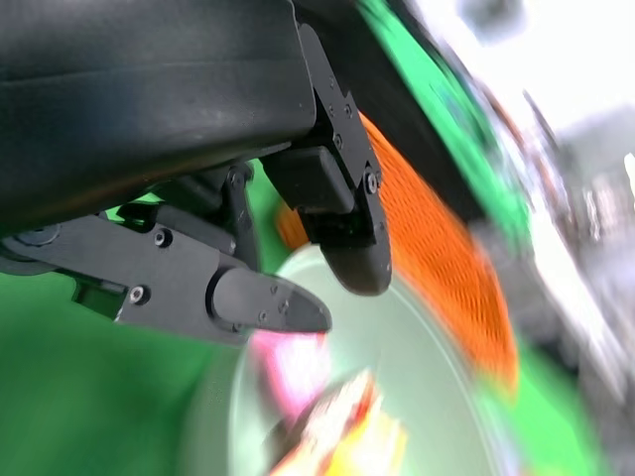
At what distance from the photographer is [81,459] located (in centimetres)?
17.2

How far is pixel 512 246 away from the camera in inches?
38.73

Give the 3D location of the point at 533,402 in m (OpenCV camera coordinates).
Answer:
(0.342, 0.267, 0.633)

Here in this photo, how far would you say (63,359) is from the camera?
0.610ft

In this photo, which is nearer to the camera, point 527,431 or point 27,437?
point 27,437

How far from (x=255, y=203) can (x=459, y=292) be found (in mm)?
281

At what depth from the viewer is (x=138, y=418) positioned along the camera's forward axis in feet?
0.648

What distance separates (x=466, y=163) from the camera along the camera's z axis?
36.11 inches

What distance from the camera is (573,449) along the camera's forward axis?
0.668 metres

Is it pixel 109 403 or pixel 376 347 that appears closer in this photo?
pixel 109 403

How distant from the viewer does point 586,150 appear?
1347mm

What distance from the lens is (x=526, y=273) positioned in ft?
3.656

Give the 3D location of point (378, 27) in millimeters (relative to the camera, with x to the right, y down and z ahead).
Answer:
(114, -445, 814)

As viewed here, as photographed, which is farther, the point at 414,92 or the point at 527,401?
the point at 414,92

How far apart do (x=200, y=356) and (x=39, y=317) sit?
89 mm

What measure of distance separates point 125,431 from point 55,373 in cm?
4.4

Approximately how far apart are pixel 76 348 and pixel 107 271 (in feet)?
0.495
